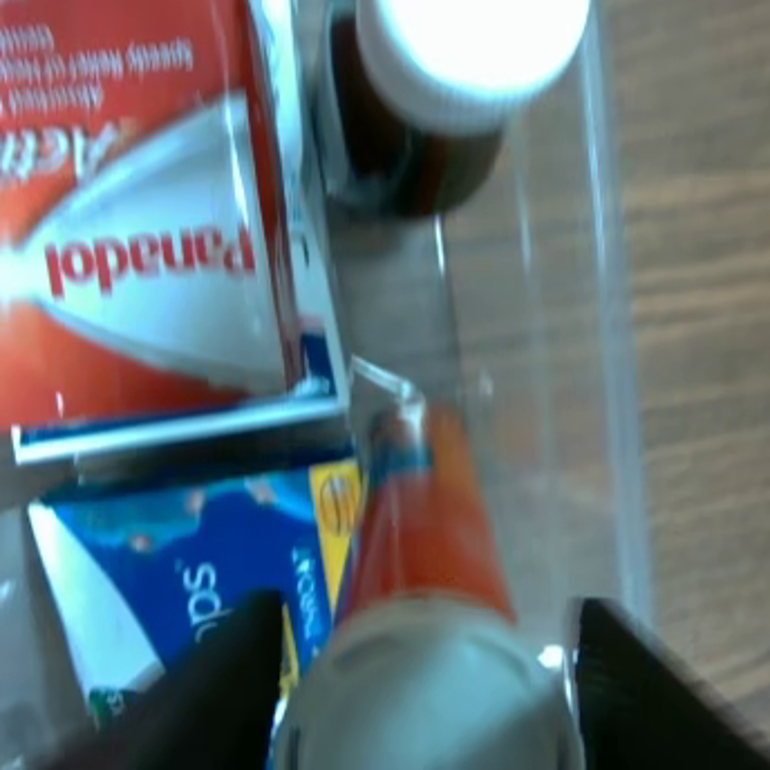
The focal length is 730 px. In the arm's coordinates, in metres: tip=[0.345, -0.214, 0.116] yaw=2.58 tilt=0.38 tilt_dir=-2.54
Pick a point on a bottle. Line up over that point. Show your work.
Bottle: at (451, 34)
Where the gripper would land: (420, 627)
Error right in the image ≈ 0.005 m
Error up in the image ≈ 0.077 m
Image right, in the arm's axes = (cos(yaw), sin(yaw)) = (cos(2.58), sin(2.58)) = (-0.846, 0.533)
Image up, in the arm's axes = (-sin(yaw), cos(yaw)) = (-0.533, -0.846)
Move = error right · image right + error up · image up = 0.005 · (-0.846, 0.533) + 0.077 · (-0.533, -0.846) = (-0.045, -0.062) m
New position = tip + move = (0.345, -0.214) + (-0.045, -0.062) = (0.300, -0.276) m
Distance to move = √((-0.045)² + (-0.062)²) = 0.077 m
Lined up already (within 0.02 m)? 0.077 ≥ 0.02, so no
